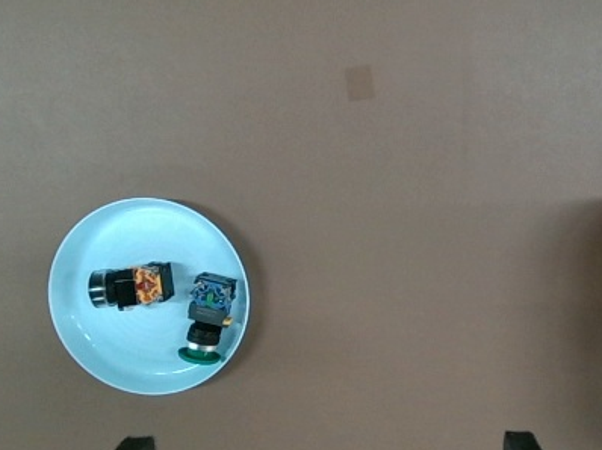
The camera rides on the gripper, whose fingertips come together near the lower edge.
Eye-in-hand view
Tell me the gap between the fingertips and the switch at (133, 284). 407 millimeters
